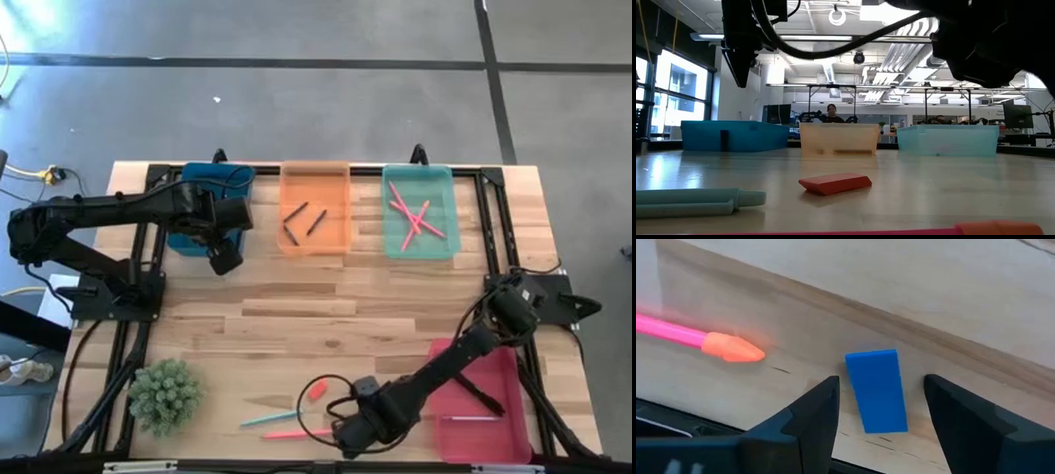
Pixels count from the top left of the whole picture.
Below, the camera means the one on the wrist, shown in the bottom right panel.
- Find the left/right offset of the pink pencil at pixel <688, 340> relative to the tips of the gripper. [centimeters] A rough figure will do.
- Probably 8 cm left.
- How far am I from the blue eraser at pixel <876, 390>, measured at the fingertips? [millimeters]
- Close to 12 mm.
